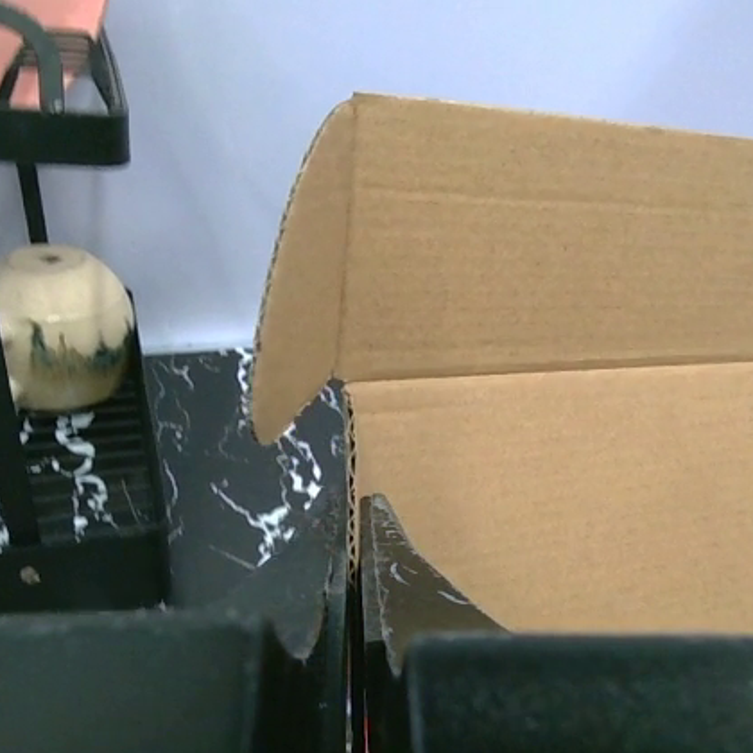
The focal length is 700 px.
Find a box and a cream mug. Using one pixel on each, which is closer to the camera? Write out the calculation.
Box: at (637, 354), depth: about 16.1 cm
Cream mug: at (67, 321), depth: about 42.6 cm
Depths: 16.1 < 42.6
Closer to the camera: box
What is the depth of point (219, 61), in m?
0.458
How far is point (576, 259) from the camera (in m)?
0.146
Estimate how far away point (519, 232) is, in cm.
14.0
